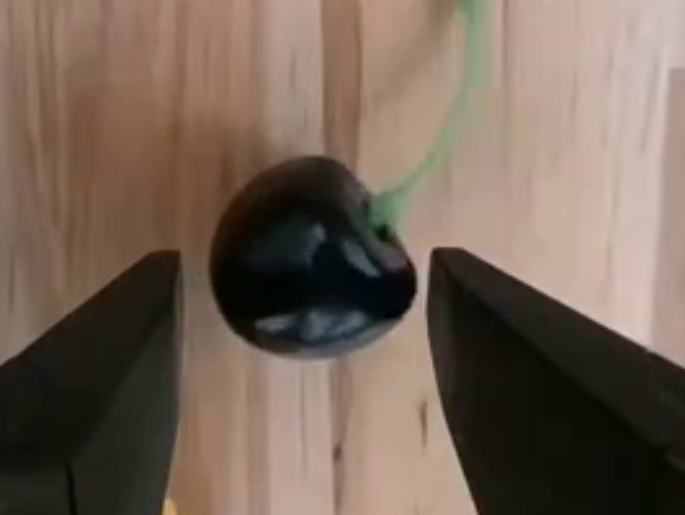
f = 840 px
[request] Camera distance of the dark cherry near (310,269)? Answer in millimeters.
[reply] It's about 100 mm away.
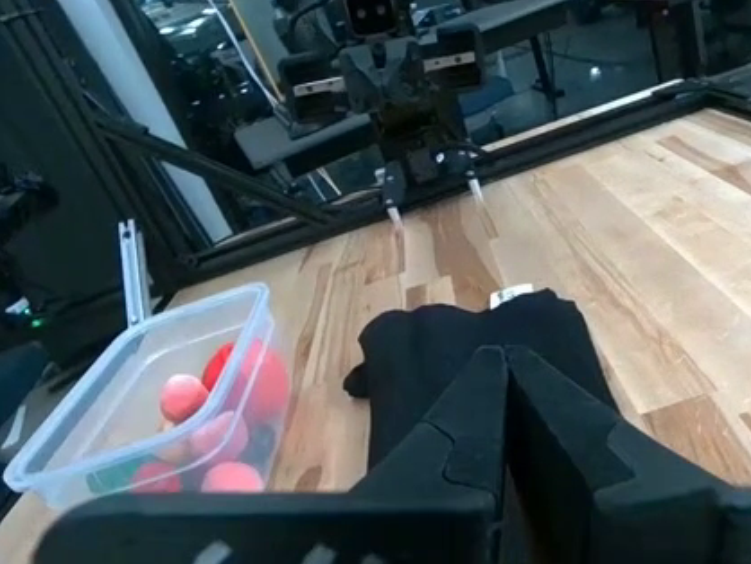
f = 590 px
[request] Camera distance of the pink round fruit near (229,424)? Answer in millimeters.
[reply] It's about 325 mm away.
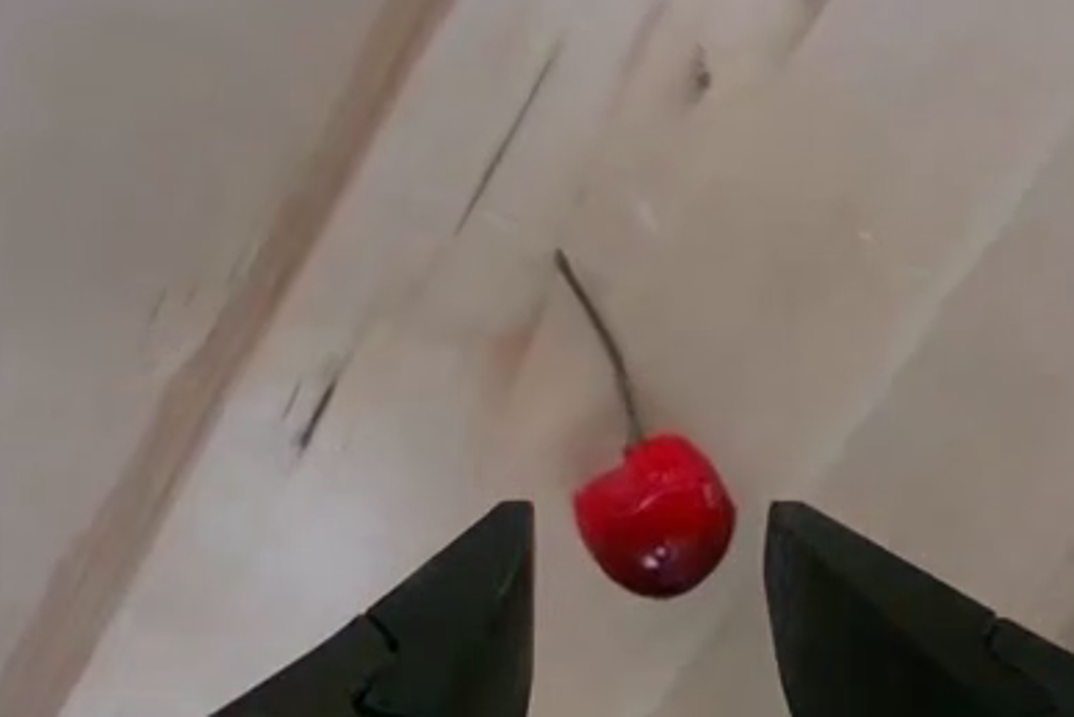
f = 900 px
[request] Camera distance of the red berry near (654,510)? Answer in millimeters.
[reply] It's about 124 mm away.
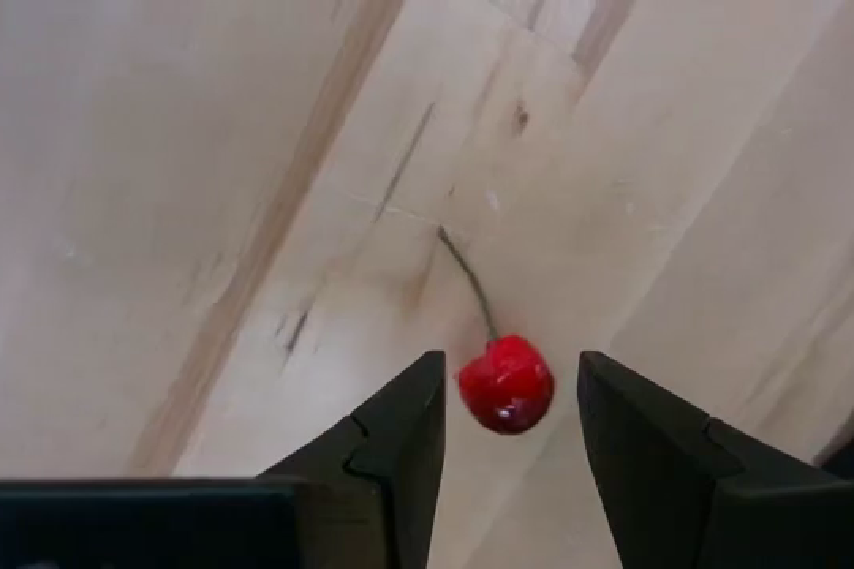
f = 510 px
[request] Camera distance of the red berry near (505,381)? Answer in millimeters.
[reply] It's about 116 mm away.
